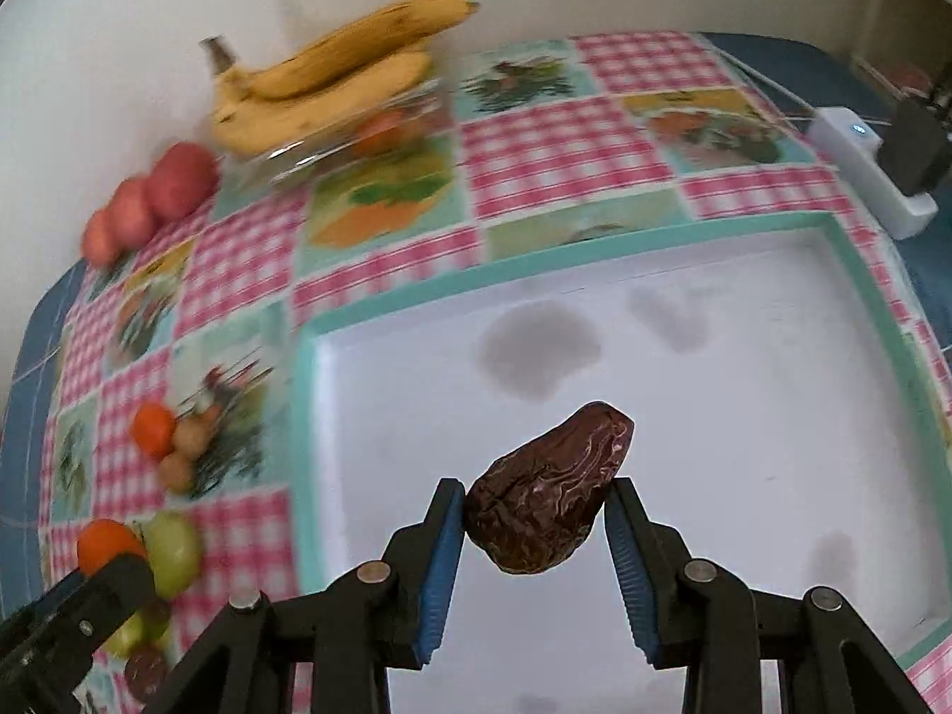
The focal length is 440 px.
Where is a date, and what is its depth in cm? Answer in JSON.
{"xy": [548, 495], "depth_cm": 10.6}
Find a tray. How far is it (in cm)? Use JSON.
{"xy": [793, 388], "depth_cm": 18.2}
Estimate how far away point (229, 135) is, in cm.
21.7
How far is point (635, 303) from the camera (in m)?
0.208
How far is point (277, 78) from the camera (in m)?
0.223
